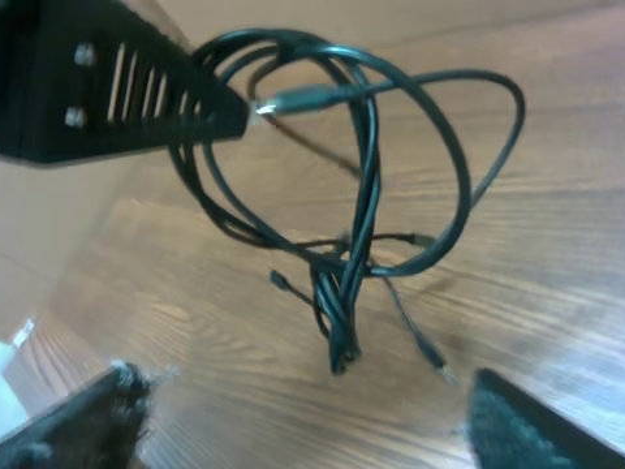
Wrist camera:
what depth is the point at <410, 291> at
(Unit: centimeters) 45.5 cm
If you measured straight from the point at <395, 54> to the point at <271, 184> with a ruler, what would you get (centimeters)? 29.6 cm
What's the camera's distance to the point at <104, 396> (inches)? 3.0 in
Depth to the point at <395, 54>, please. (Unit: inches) 27.3 in
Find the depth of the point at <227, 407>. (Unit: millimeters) 503 mm
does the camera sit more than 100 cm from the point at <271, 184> no
